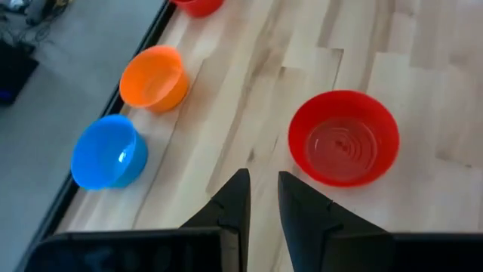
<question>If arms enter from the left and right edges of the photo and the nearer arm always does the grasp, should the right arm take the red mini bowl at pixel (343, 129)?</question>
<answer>yes</answer>
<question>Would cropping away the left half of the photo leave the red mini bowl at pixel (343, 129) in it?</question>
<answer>yes</answer>
